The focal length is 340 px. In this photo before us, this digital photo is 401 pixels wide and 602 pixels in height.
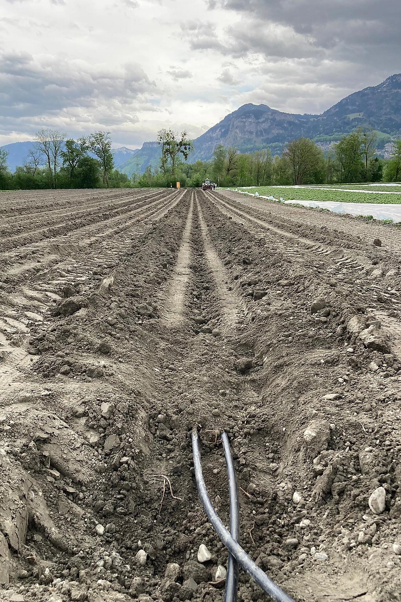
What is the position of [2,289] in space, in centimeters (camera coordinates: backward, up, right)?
(-617, 20, -356)

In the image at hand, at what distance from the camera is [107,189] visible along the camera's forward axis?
53.5m

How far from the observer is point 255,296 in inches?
261

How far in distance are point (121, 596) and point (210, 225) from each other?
1555cm

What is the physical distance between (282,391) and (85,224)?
12406 millimetres

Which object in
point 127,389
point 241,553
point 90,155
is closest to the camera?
point 241,553

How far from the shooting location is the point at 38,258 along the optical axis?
841cm

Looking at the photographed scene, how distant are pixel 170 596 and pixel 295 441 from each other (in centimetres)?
164

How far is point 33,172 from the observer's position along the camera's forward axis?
65.2 metres

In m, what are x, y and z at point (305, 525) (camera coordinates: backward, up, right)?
(-2.51, -1.64, 0.77)

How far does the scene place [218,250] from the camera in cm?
1132

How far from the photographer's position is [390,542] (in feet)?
6.70

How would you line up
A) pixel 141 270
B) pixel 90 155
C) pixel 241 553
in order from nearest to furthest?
1. pixel 241 553
2. pixel 141 270
3. pixel 90 155

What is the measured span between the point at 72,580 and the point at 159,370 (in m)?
2.60

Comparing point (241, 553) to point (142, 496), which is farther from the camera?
point (142, 496)

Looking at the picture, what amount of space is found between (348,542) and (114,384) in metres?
2.61

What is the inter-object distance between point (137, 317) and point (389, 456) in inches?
161

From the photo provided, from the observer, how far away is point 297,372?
4.09 m

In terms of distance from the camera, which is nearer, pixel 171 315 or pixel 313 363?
pixel 313 363

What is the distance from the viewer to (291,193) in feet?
116

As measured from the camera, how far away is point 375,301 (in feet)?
18.1

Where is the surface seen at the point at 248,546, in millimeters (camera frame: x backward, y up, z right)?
(-2439, -1745, 342)

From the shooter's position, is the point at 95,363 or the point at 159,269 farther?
the point at 159,269
